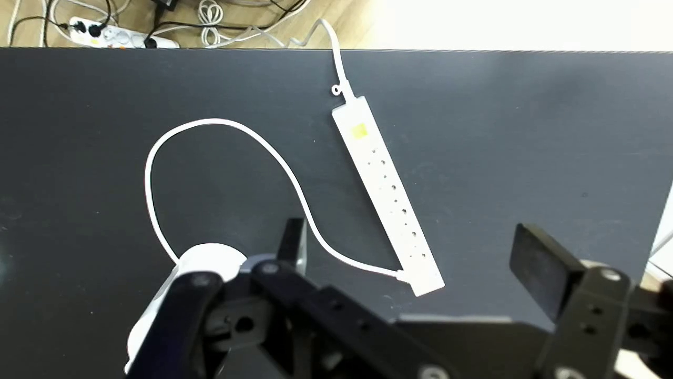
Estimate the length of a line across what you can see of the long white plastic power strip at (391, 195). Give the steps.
Actual size: about 5.1 cm
Endpoints: (373, 204), (404, 190)
Apparent size = sqrt((404 - 373)^2 + (204 - 190)^2) = 34 px
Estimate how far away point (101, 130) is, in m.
0.570
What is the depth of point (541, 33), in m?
1.295
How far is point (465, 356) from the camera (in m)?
0.085
